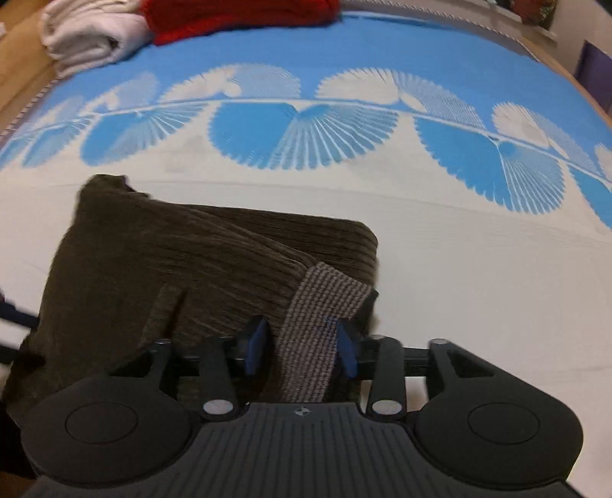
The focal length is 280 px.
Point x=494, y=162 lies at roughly 0.313 m from the camera.
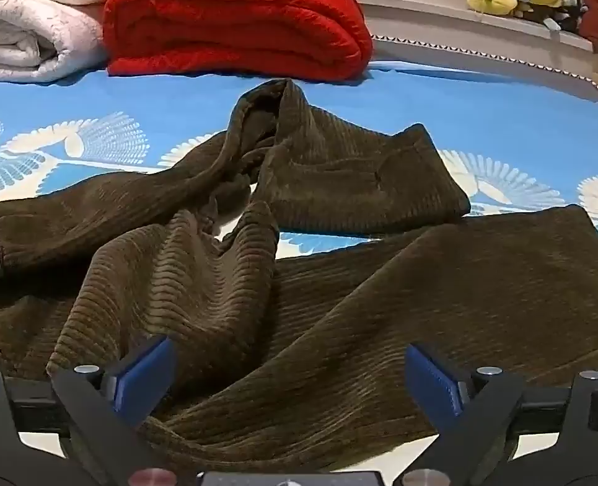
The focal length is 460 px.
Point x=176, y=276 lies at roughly 0.338 m from the camera.
